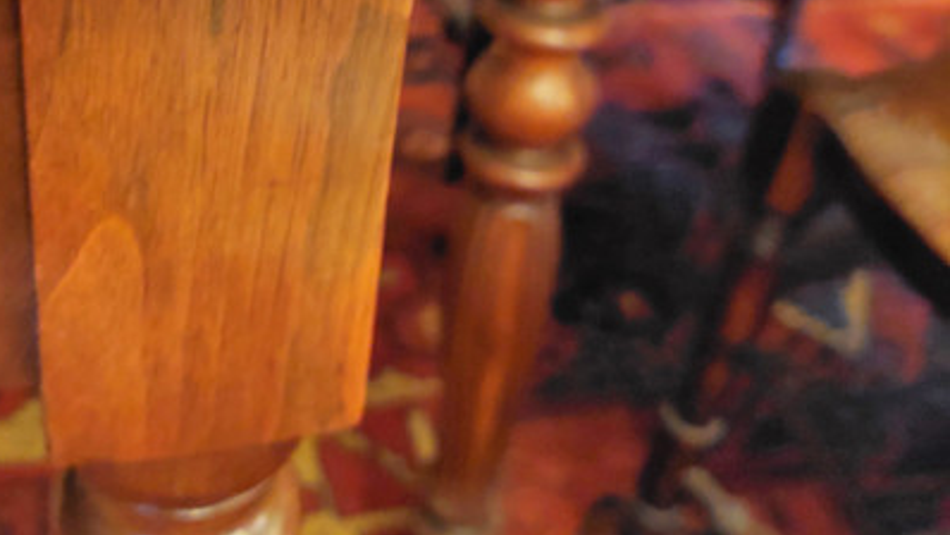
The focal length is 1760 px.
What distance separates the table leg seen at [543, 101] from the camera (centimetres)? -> 108.8 centimetres
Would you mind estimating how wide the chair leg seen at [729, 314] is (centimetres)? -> 4.0 centimetres
